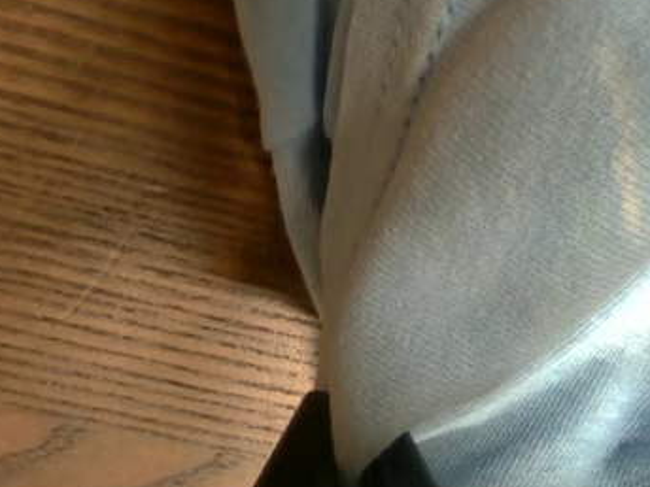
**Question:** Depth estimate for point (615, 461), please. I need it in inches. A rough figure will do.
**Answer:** Close to 5 inches.

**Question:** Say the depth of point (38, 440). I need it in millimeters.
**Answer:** Point (38, 440) sits about 124 millimeters away.

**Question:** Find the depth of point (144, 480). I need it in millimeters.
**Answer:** Its depth is about 129 millimeters.

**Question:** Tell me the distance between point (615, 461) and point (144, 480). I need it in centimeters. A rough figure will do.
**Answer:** Looks like 10 centimeters.

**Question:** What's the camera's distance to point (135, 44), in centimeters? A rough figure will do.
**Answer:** Around 9 centimeters.

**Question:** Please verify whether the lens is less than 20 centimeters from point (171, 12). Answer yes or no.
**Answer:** Yes.

